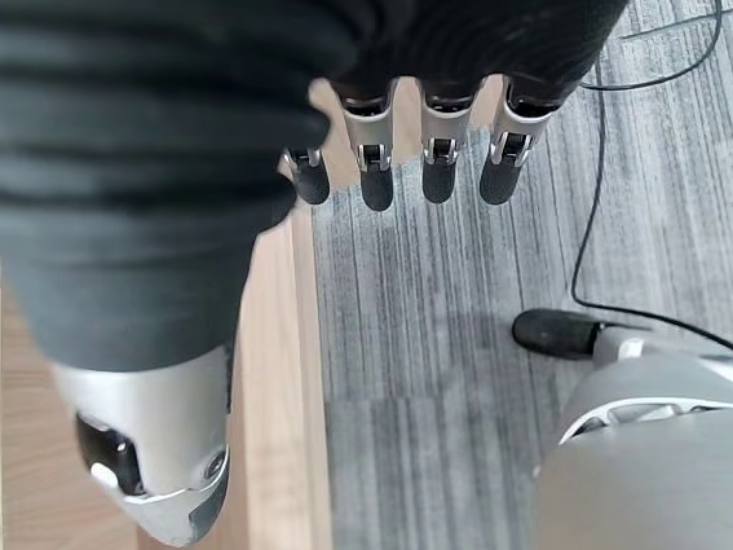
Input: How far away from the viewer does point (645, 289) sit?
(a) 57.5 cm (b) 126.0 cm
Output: (a) 57.5 cm
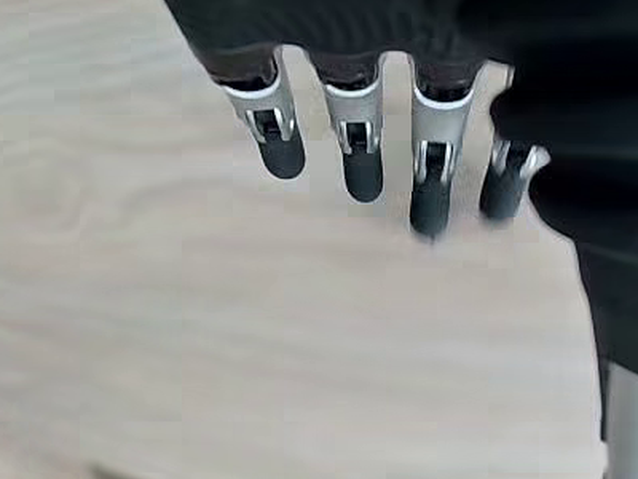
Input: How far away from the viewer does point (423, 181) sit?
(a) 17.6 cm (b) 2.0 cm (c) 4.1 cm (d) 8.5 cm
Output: (a) 17.6 cm
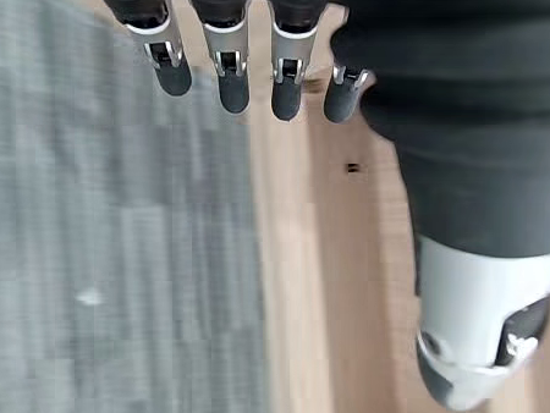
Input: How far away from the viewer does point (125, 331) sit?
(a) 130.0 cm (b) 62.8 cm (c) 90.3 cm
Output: (b) 62.8 cm
